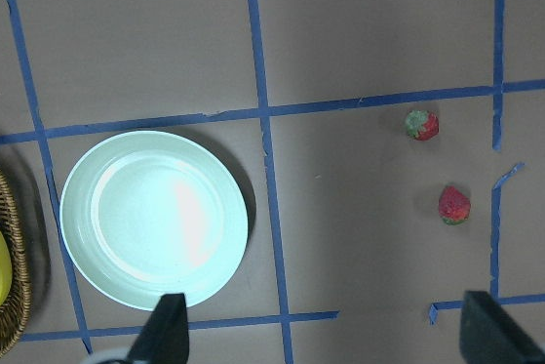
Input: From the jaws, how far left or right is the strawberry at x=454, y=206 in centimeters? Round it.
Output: 15 right
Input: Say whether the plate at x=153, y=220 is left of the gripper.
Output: yep
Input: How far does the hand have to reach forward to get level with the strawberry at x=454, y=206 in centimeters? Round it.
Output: 31
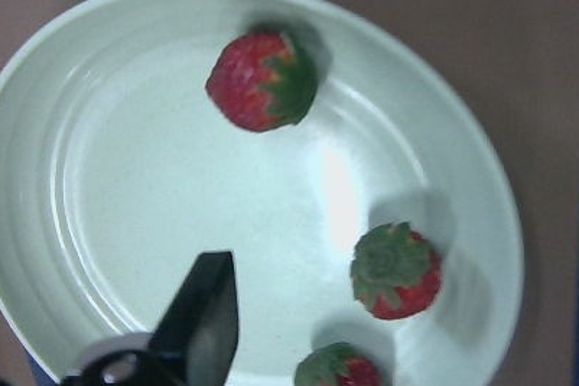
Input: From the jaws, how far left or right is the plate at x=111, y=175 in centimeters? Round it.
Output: 12 left
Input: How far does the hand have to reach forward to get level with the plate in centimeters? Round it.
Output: 9
